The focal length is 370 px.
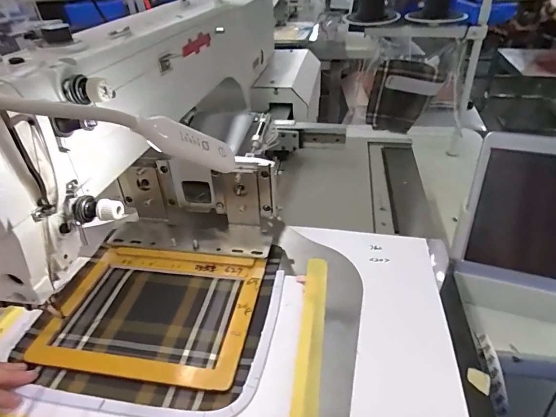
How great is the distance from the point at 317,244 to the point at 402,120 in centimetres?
54.5

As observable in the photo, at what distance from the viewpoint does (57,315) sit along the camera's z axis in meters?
0.398

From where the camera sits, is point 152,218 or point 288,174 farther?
point 288,174

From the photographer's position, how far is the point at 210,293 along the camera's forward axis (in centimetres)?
43.4

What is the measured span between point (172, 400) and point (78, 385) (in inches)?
3.73

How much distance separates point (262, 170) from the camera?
460 millimetres

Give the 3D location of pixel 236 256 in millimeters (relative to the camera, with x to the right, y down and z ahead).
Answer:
(-52, 60, 467)

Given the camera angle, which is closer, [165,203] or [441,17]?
[165,203]

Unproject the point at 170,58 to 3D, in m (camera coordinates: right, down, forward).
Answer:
(-0.135, -0.188, 0.466)

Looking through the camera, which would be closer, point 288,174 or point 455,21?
point 288,174

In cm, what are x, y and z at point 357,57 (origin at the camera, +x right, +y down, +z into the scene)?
(40.4, -76.9, 191.1)

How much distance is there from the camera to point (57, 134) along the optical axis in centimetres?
29.3

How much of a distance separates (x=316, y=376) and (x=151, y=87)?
362 millimetres

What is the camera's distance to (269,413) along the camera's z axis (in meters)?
0.318

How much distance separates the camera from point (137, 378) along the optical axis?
34.7 cm

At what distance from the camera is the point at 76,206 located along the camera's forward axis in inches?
12.87

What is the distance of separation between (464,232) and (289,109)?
0.404m

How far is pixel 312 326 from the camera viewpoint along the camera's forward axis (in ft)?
1.260

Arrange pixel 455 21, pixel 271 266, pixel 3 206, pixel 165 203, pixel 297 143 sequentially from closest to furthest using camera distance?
1. pixel 3 206
2. pixel 271 266
3. pixel 165 203
4. pixel 297 143
5. pixel 455 21

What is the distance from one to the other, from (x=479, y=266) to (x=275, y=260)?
307 millimetres

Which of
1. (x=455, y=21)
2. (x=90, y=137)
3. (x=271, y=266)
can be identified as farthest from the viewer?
(x=455, y=21)

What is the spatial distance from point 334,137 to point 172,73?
304 mm

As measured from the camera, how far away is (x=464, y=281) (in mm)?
556
